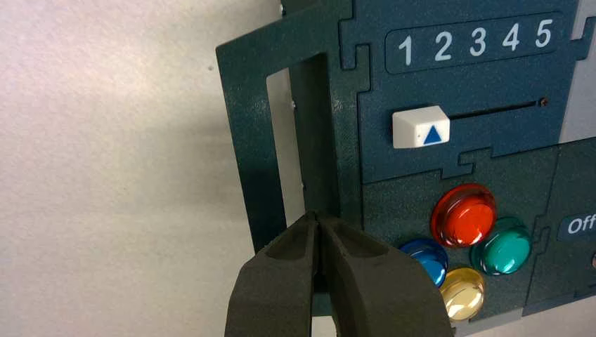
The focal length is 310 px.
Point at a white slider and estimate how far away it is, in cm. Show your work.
Location: (420, 128)
Edges: (392, 132), (449, 122)
Span in pixels = √((449 - 392)² + (132 - 122)²) = 58 px
Actual span ≈ 2.0 cm
Distance = focal length × actual span / span in pixels = 310 × 2.0 / 58 = 10.7 cm
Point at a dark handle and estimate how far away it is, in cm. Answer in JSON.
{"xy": [256, 176], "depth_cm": 11.6}
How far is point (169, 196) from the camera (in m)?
0.196
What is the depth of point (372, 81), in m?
0.112
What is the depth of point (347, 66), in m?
0.108
